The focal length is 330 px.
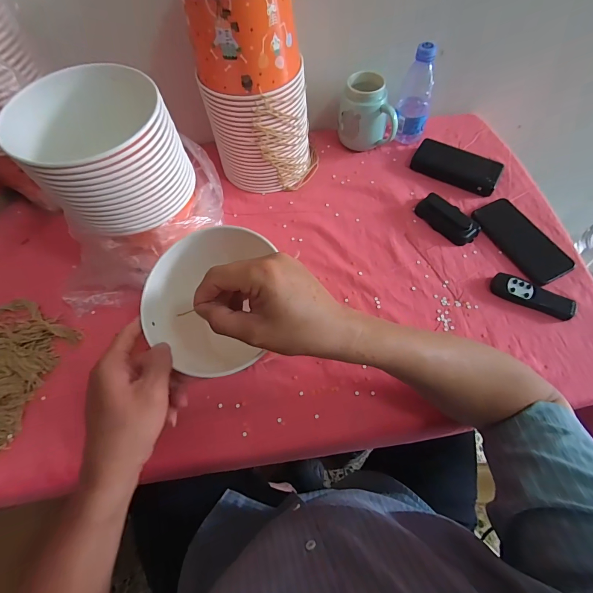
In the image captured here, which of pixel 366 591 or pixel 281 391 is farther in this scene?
pixel 281 391

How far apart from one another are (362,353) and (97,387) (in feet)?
0.775

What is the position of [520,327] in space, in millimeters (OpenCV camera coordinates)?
(326, 45, 465)

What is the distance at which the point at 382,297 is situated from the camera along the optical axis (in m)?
0.504

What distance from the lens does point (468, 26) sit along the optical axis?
59.1 cm

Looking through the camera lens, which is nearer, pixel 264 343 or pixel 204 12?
pixel 264 343

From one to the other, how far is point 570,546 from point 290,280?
10.95 inches

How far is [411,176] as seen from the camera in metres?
0.613

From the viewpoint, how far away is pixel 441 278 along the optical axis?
0.514 meters

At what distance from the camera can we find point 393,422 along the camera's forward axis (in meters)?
0.427

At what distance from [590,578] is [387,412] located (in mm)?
236

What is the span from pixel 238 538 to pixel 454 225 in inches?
25.33

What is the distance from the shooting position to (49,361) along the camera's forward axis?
0.482 m

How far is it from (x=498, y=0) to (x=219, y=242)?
624 millimetres

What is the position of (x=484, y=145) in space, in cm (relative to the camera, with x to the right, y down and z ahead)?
(37.8, -30.1, 64.2)

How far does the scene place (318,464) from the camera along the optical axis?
0.994m

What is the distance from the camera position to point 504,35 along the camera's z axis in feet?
1.790

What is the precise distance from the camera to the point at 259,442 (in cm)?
42.4

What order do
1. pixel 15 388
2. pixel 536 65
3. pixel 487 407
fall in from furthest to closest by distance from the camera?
1. pixel 536 65
2. pixel 15 388
3. pixel 487 407

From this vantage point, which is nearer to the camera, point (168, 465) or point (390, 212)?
point (168, 465)

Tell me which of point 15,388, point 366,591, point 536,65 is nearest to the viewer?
point 366,591

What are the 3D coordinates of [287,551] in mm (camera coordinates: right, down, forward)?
(-9, 269, 350)

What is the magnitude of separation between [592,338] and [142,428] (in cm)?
58.2
